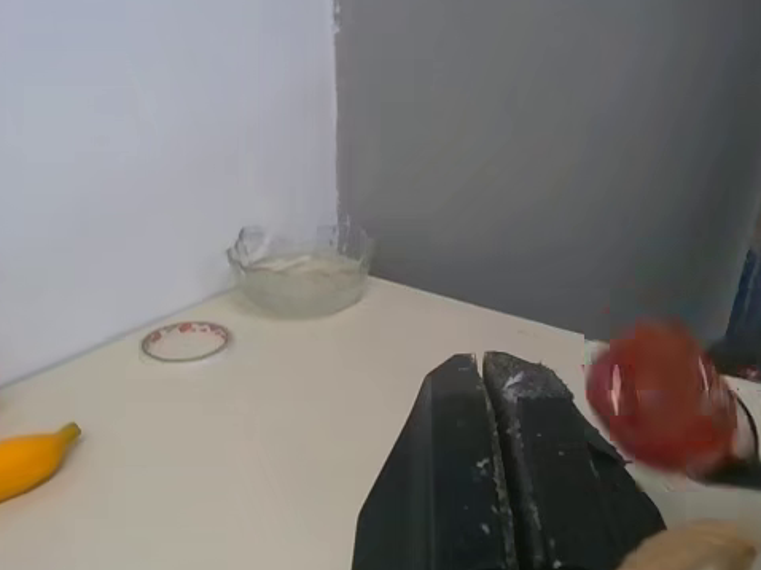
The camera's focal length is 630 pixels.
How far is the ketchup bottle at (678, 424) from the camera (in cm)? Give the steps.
Actual size ≈ 7.4 cm
Endpoints: (621, 338), (710, 472)
Size in the image = sqrt((710 - 621)^2 + (472 - 338)^2) = 161 px
Depth = focal length * actual size / size in the image = 630 * 7.4 / 161 = 29.0 cm
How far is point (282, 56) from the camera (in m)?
0.716
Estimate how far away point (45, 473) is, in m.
0.439
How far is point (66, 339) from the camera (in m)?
0.593
